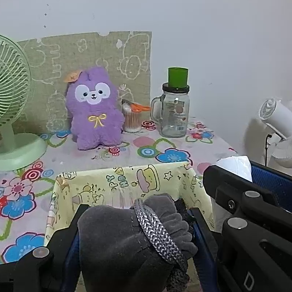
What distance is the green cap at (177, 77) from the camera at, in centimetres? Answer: Around 53.9 cm.
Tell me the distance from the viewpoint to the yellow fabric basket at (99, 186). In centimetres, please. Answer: Around 31.1 cm.
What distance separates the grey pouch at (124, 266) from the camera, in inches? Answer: Around 3.0 in.
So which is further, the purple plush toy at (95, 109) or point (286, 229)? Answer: The purple plush toy at (95, 109).
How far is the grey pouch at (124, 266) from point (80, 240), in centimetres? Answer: Around 2.1 cm.
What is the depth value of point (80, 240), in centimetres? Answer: Around 8.1 cm.
